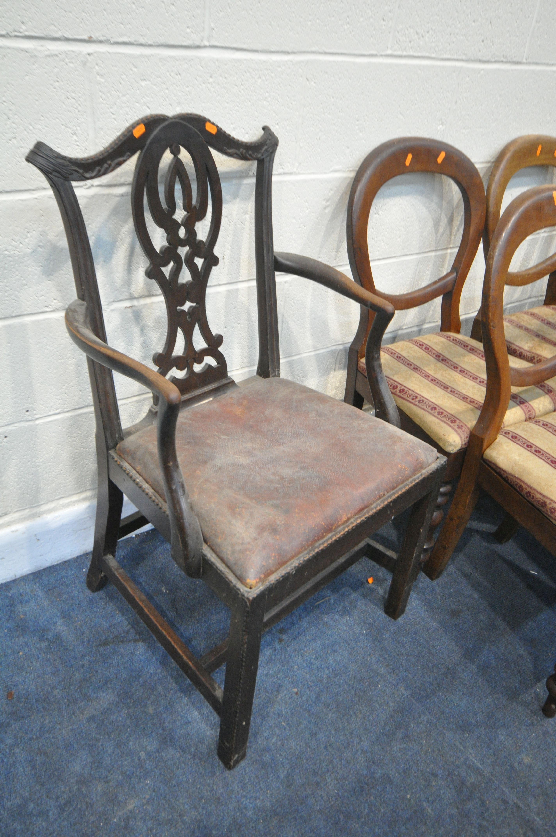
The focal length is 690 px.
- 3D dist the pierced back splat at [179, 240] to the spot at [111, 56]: 314 mm
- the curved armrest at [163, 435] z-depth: 989 mm
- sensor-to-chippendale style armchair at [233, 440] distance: 1225 mm
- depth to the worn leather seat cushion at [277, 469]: 1163 mm
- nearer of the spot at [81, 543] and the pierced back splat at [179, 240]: the pierced back splat at [179, 240]
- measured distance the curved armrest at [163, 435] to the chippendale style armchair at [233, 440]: 251 mm
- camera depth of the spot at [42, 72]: 1105 mm
